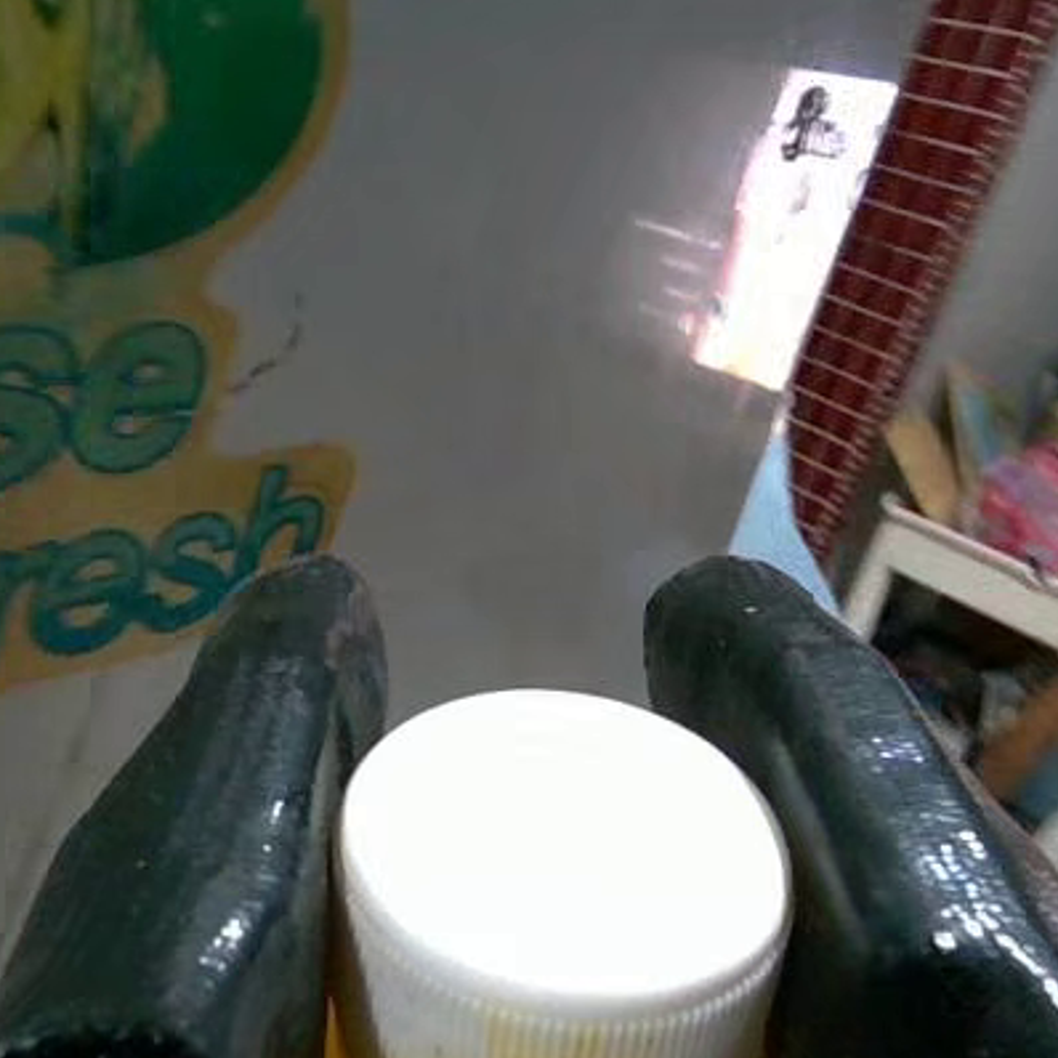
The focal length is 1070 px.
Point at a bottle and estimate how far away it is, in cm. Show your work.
Location: (562, 907)
Edge pixels: (346, 938), (788, 938)
Size in the image = 788 - 346 = 442 px
Actual size ≈ 2.5 cm
Depth = focal length * actual size / size in the image = 1070 * 2.5 / 442 = 6.1 cm
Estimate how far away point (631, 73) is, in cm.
26.1
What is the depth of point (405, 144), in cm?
21.9
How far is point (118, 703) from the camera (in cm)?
23.3
